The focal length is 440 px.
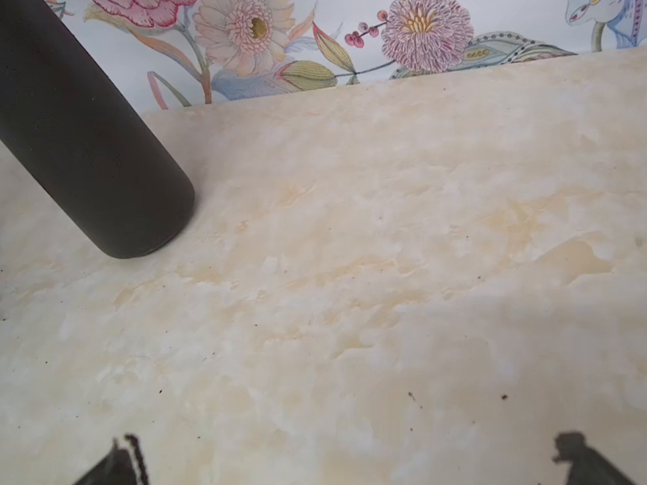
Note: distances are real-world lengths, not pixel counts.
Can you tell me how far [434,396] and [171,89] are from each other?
19.57 inches

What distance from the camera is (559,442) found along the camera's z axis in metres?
0.210

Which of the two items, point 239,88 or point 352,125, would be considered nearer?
point 352,125

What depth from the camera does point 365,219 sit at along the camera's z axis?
1.118 ft

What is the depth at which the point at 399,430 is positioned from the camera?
0.240m

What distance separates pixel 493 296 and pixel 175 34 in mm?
447

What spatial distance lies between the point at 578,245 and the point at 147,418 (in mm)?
300

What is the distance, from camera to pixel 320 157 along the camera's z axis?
1.332 ft

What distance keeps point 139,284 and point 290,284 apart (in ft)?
0.473

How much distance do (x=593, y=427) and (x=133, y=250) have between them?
0.354 m

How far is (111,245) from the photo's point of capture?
0.388 m

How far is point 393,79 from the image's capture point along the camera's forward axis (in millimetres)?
474

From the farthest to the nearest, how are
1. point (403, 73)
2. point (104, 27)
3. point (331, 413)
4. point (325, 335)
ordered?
point (104, 27)
point (403, 73)
point (325, 335)
point (331, 413)

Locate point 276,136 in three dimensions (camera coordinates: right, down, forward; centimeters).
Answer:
(-4.7, -10.2, 45.1)

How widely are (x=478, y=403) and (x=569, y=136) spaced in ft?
0.683

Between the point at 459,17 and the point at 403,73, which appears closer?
the point at 459,17

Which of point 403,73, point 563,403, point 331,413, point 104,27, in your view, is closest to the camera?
point 563,403

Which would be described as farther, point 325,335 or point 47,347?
point 47,347

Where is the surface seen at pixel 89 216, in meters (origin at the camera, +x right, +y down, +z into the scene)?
(-0.187, -0.020, 0.364)

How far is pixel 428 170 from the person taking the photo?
0.350m

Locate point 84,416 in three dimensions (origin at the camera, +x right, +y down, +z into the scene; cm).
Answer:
(-16.7, 11.3, 32.2)

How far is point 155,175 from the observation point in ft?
1.232

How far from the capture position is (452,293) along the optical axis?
0.278m
